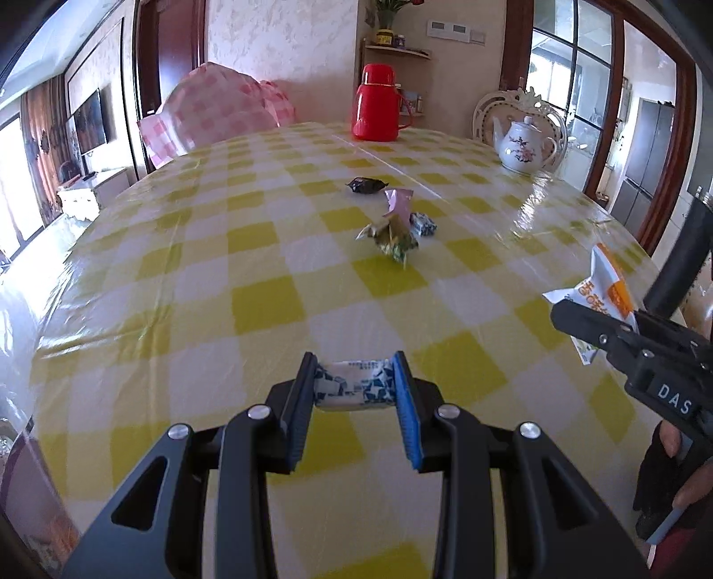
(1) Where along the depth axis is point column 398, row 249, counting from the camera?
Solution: Close to 9.8 in.
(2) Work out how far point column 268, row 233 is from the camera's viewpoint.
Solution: Looks like 11.7 in.
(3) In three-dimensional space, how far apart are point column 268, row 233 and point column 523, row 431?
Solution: That's roughly 11.7 in.
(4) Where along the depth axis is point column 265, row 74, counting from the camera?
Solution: 42.9 in from the camera.
